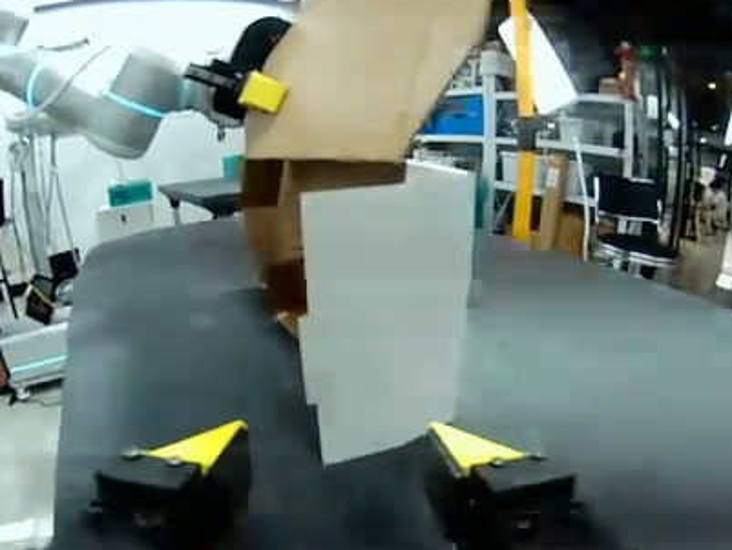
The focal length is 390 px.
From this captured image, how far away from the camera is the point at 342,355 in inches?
6.25

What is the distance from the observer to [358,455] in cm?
18.3

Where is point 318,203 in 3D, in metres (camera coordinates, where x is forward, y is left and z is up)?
(0.133, 0.016, 0.025)

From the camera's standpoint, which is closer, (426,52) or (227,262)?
(426,52)

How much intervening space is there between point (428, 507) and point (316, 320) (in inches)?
3.97

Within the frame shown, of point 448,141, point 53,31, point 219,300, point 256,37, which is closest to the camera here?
point 256,37

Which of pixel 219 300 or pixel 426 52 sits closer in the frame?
pixel 426 52

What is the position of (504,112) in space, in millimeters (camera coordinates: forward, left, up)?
(2708, -1121, 1282)

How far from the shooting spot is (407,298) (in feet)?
0.539

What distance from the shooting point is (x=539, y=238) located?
2433 millimetres

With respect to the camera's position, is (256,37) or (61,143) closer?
(256,37)

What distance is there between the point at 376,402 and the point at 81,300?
39.0cm

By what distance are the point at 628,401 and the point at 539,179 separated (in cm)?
265.2

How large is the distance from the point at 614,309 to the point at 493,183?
273.2cm

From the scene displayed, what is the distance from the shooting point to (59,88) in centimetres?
36.9

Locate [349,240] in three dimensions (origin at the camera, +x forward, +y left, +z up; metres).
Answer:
(0.143, 0.006, 0.013)

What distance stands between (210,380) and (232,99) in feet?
0.831

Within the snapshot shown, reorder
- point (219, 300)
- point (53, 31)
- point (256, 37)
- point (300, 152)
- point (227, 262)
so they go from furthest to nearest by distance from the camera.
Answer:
point (53, 31), point (227, 262), point (219, 300), point (256, 37), point (300, 152)

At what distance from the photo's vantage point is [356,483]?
16.6 centimetres

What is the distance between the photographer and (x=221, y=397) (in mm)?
225

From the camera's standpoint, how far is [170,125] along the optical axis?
2.622m

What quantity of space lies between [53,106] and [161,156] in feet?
8.629

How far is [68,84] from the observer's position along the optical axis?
37.2 centimetres
